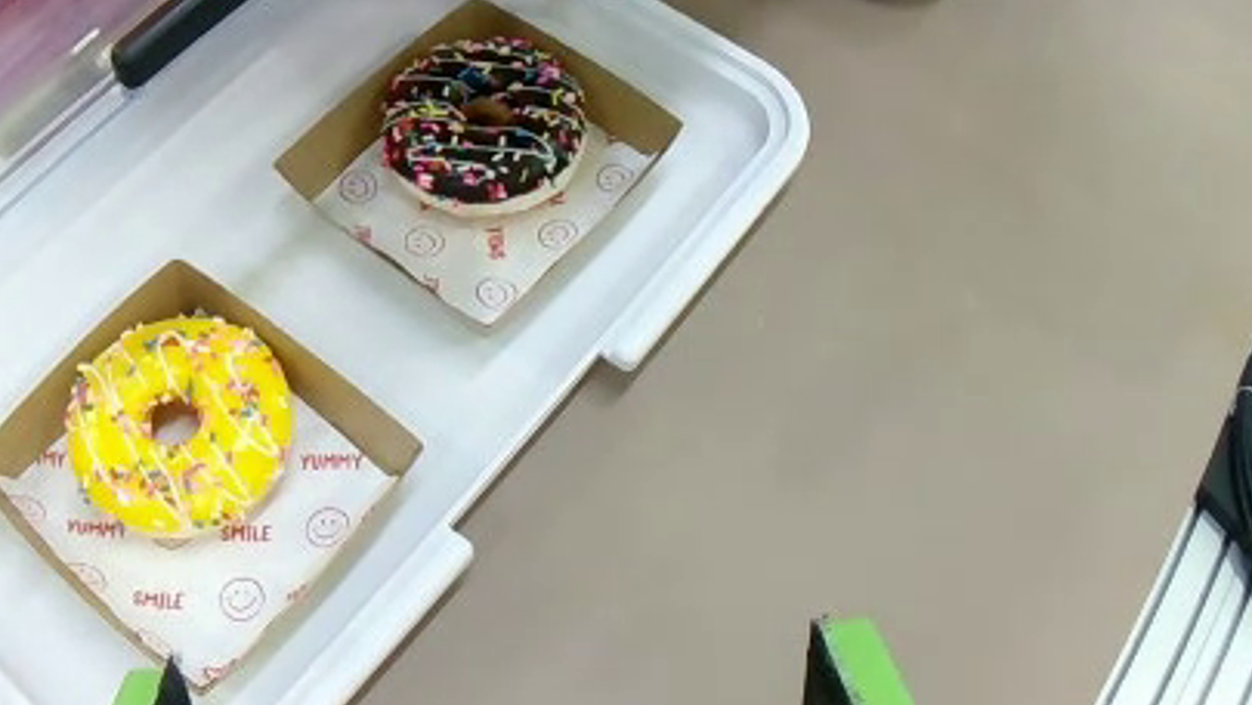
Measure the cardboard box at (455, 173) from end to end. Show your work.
True span ≈ 13.7 cm
Endpoints: (378, 251), (577, 52)
Apparent span = √((577 − 378)² + (251 − 52)²) = 281 px
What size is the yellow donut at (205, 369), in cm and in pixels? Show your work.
True span ≈ 9.3 cm
Endpoints: (68, 450), (289, 406)
Apparent span = √((289 − 68)² + (450 − 406)²) = 225 px
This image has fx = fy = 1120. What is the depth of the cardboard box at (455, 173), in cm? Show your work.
Depth = focal length × true span / apparent span = 1120 × 13.7 / 281 = 54.6 cm
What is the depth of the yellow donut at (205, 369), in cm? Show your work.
Depth = focal length × true span / apparent span = 1120 × 9.3 / 225 = 46.3 cm
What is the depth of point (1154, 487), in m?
0.455
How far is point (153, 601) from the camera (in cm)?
42.6
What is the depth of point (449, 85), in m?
0.506
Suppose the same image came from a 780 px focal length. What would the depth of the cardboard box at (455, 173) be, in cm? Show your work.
Depth = focal length × true span / apparent span = 780 × 13.7 / 281 = 38.0 cm
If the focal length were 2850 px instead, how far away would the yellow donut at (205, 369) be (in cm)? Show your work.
Depth = focal length × true span / apparent span = 2850 × 9.3 / 225 = 117.8 cm
